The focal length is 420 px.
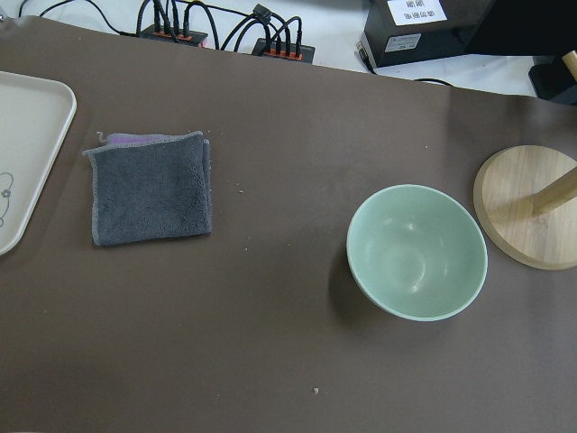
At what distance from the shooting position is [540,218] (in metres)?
0.46

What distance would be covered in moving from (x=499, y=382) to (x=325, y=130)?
1.075 ft

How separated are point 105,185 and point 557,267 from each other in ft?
1.64

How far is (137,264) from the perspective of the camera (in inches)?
17.16

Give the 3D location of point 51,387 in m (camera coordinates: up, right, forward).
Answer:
(-0.162, -0.224, 0.391)

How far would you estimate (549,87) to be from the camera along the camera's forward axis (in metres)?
0.66

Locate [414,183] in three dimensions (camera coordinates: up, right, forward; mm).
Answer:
(37, 145, 484)

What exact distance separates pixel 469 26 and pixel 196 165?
46.8cm

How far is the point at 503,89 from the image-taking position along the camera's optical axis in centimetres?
66.3

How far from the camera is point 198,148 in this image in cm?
47.3

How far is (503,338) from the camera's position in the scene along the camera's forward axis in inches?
16.74

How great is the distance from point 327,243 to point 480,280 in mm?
154

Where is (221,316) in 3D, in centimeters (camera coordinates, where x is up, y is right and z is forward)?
(-10.2, -6.9, 42.1)

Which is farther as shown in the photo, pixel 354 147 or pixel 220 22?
pixel 220 22

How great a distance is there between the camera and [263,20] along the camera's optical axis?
1.903ft

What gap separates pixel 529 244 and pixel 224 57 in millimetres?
426

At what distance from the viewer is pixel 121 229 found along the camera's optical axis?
1.435ft

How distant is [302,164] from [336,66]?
0.828 ft

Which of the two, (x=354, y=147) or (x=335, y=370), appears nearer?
(x=335, y=370)

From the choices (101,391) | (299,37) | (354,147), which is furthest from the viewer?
(299,37)

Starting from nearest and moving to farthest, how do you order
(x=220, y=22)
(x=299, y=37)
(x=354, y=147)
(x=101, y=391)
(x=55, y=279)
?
(x=101, y=391) → (x=55, y=279) → (x=354, y=147) → (x=299, y=37) → (x=220, y=22)

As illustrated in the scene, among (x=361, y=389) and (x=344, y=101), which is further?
(x=344, y=101)

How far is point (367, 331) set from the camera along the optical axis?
1.383ft
